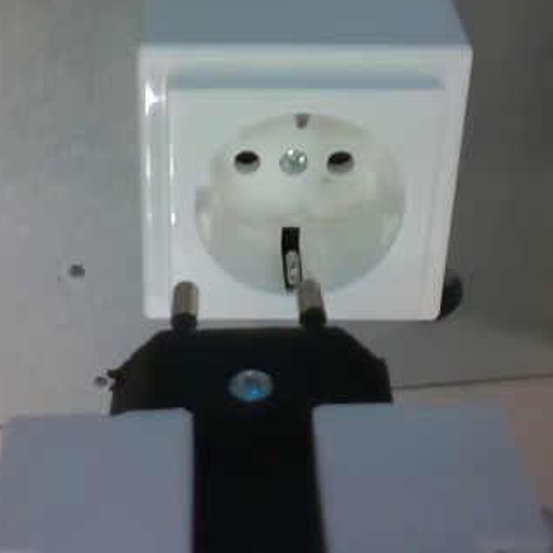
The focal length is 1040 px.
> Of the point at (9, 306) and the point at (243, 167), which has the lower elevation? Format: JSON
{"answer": "point at (9, 306)"}
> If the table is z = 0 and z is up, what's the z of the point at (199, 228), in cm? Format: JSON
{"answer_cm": 4.9}
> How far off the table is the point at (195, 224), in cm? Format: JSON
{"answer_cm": 4.9}
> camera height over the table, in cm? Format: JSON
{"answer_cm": 22.0}
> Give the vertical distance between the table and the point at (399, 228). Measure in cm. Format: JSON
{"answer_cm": 4.8}
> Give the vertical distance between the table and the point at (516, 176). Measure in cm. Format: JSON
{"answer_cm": 0.0}
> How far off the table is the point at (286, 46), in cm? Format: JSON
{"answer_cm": 4.4}
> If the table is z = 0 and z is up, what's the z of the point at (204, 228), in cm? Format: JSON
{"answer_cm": 4.8}
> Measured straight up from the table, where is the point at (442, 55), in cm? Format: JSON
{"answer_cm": 4.6}
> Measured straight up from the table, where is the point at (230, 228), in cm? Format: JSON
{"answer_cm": 4.1}
